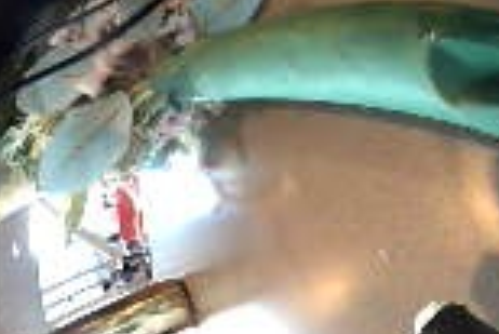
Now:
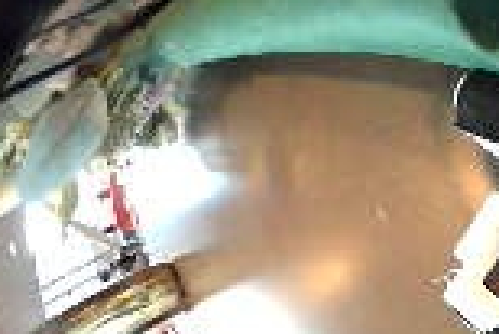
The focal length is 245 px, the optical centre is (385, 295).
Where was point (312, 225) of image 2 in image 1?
[317, 252]
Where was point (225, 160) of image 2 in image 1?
[237, 182]
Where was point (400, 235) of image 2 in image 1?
[398, 265]
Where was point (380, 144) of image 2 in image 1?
[381, 180]
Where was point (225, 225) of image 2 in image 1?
[233, 245]
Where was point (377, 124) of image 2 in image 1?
[378, 162]
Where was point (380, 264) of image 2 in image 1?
[380, 291]
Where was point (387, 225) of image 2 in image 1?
[386, 256]
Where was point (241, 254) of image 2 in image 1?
[248, 274]
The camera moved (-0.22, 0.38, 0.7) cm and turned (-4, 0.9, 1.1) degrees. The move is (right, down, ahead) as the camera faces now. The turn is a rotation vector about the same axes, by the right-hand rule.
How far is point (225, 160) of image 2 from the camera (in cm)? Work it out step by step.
Same point in image 1: (237, 182)
Lens distortion: too large to triangulate
Estimated depth ~ 13.4 cm
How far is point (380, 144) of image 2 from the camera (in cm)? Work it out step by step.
Same point in image 1: (381, 180)
Lens distortion: too large to triangulate
Estimated depth ~ 8.1 cm
